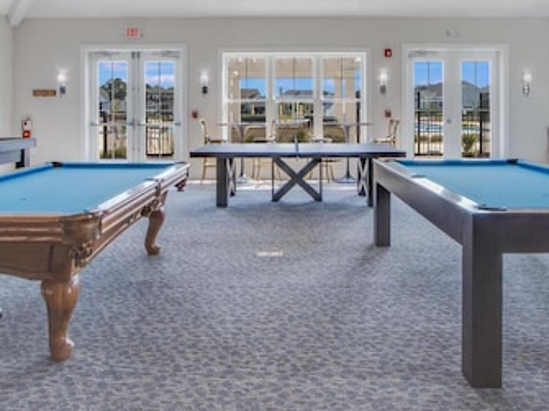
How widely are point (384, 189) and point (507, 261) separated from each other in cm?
108

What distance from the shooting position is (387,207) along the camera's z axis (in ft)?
16.9

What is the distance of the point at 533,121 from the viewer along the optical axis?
1004cm

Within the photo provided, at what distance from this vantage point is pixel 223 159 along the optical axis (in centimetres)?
719

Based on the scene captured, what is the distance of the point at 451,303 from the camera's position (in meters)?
3.68

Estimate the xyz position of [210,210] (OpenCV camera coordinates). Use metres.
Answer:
(-0.73, 0.05, 7.16)

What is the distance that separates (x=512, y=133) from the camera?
33.1ft

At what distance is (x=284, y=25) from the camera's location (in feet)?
32.6

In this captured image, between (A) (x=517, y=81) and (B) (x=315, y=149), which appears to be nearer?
(B) (x=315, y=149)

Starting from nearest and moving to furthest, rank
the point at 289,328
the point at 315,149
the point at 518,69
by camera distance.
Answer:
the point at 289,328 → the point at 315,149 → the point at 518,69

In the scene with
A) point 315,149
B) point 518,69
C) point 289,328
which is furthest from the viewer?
point 518,69

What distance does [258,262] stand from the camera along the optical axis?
471 centimetres

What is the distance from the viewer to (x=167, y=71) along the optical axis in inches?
405

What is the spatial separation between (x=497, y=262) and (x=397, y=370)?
65cm

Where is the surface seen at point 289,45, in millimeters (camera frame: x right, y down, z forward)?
(245, -2648, 10016)

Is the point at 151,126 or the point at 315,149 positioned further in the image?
the point at 151,126

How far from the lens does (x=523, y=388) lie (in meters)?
2.55

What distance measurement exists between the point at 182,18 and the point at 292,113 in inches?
94.4

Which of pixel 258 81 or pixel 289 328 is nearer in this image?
pixel 289 328

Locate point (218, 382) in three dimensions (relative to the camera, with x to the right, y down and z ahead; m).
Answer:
(-0.23, 0.74, 2.65)

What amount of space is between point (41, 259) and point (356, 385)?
147cm

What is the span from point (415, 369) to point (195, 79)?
8096mm

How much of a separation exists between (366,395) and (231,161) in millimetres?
5873
